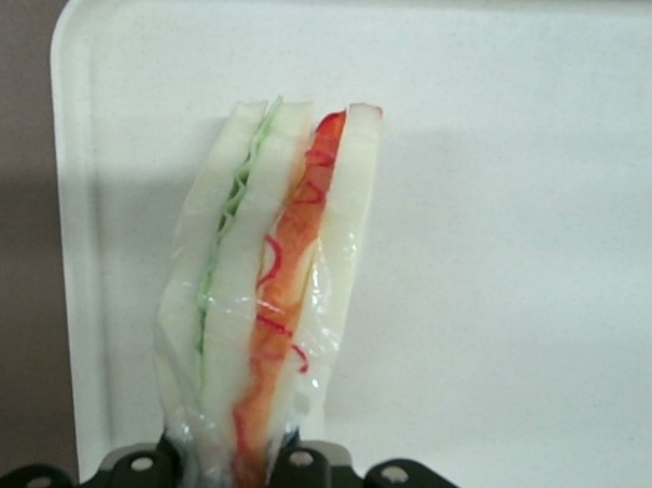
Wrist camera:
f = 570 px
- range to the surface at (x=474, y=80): 9.0 inches.
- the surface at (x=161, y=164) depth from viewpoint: 8.8 inches.
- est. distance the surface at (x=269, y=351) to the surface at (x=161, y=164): 4.7 inches.
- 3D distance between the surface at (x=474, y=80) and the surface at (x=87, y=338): 7.4 inches.
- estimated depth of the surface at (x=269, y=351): 5.2 inches.
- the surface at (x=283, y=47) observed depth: 8.6 inches.
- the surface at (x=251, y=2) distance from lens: 8.5 inches.
